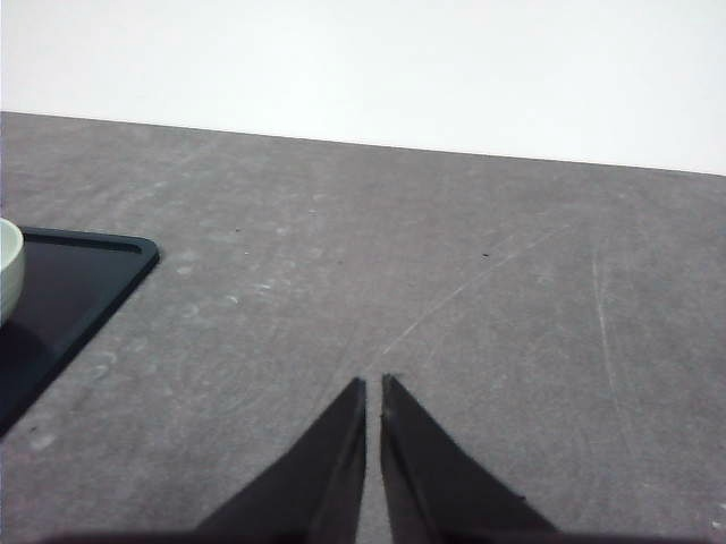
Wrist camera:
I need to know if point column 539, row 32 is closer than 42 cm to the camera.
No.
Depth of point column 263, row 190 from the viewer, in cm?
About 54.9 cm.
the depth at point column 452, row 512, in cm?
About 7.1 cm.
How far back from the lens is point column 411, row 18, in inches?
About 24.3 in.
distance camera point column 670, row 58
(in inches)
About 24.3 in.
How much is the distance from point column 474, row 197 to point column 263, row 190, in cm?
About 23.1 cm.
